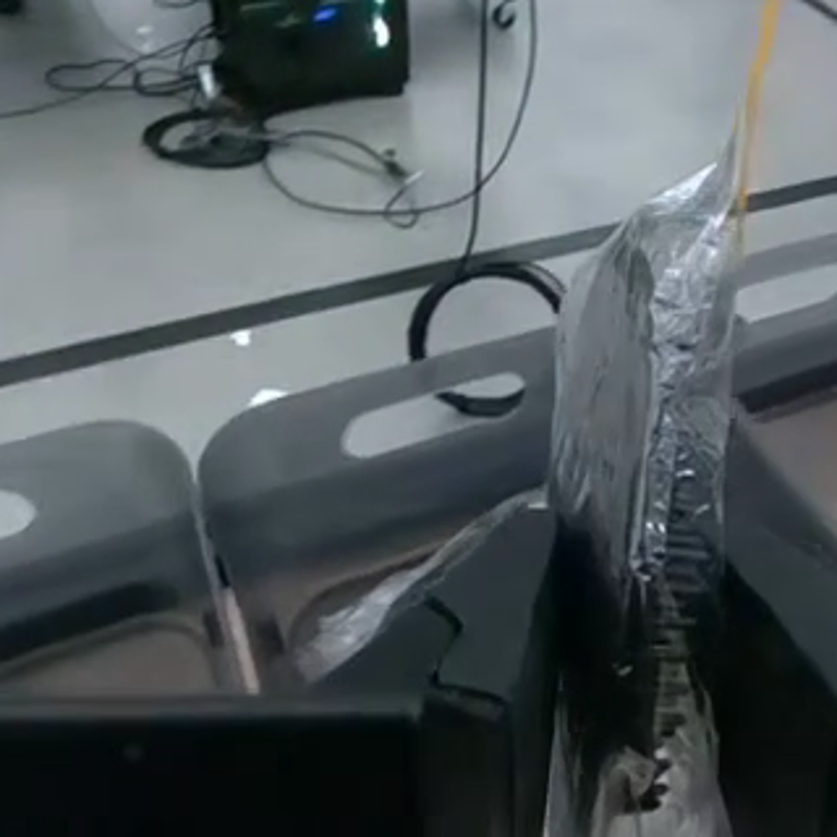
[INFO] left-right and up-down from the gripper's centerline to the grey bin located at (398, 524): left: 5.5 centimetres; down: 8.3 centimetres
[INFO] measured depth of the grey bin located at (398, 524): 27.3 centimetres
